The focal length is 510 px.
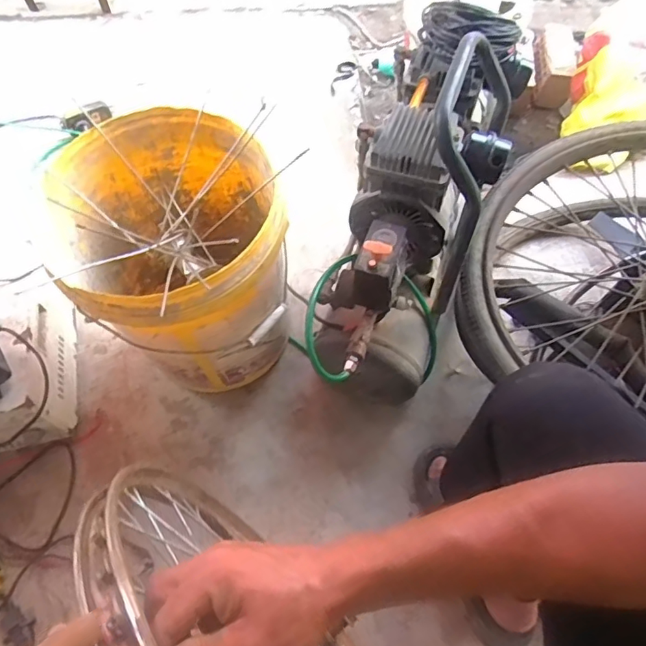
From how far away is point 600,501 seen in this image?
0.313 m

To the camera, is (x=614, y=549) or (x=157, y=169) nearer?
(x=614, y=549)

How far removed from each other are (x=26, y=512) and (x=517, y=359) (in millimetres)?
794

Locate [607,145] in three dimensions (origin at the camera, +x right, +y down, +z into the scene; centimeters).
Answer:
(46.9, -29.3, 84.1)

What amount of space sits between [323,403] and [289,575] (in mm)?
570

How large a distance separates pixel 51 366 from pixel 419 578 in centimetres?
72.7

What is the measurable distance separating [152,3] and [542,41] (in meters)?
1.322

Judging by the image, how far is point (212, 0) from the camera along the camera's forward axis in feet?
5.975

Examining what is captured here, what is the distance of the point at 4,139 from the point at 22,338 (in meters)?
0.784

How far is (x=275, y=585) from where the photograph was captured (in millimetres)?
312

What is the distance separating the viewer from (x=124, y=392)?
0.911 meters

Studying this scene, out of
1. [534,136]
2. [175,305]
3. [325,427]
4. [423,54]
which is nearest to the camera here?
[175,305]

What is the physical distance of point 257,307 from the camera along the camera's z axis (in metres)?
0.718

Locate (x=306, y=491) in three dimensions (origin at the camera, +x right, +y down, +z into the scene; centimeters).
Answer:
(-2.7, 27.2, 82.1)

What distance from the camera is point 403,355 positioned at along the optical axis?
2.409ft

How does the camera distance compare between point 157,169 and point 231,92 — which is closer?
point 157,169

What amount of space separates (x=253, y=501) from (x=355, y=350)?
1.160 feet

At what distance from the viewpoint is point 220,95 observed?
138.7 cm

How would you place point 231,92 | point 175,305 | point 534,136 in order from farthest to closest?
point 534,136
point 231,92
point 175,305

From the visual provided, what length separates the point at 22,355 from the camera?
2.492 feet

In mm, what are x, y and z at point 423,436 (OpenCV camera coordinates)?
(169, 191, 861)

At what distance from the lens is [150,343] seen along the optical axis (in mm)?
675
